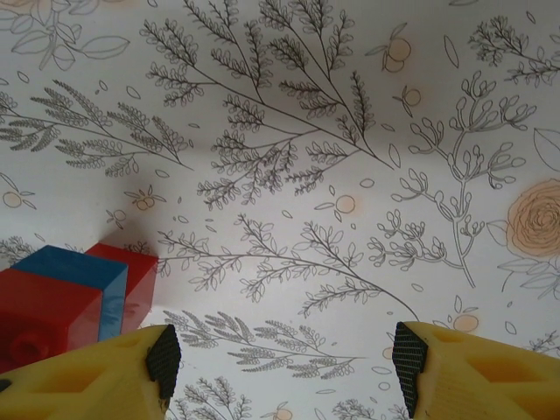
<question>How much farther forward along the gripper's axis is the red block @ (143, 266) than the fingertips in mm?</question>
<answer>Around 68 mm.</answer>
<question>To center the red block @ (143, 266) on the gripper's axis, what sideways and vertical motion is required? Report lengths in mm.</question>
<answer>68 mm left; 22 mm down.</answer>
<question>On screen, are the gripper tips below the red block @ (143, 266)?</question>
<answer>Yes.</answer>
